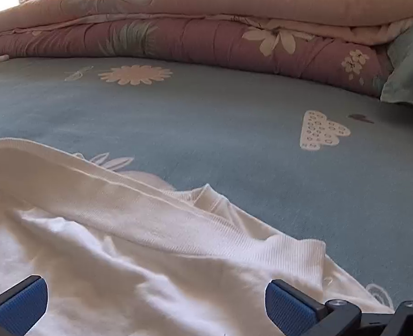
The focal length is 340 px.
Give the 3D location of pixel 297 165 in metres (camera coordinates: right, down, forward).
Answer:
(0.100, -0.004, 0.363)

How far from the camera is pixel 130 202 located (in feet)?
0.852

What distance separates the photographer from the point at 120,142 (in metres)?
0.402

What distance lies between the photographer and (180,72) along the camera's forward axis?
695 mm

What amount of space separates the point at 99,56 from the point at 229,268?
0.783 m

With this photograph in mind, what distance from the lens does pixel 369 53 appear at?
623 mm

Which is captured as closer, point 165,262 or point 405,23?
point 165,262

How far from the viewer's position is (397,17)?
0.584 metres

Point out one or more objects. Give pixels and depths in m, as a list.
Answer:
- rolled floral quilt (193, 21): 0.745 m
- garment (88, 254): 0.208 m

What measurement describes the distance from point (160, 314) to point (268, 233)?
10.9 centimetres

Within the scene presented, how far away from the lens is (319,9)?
63.8cm

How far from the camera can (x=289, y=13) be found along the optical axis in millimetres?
671

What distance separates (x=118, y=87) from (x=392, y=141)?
46.9 centimetres

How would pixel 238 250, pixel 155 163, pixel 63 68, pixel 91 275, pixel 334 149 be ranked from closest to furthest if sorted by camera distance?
1. pixel 91 275
2. pixel 238 250
3. pixel 155 163
4. pixel 334 149
5. pixel 63 68

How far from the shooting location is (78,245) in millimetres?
213

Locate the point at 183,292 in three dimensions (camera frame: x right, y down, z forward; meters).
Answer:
(-0.013, 0.077, 0.201)

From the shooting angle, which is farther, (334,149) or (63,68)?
(63,68)

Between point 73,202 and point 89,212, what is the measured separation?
0.065 feet
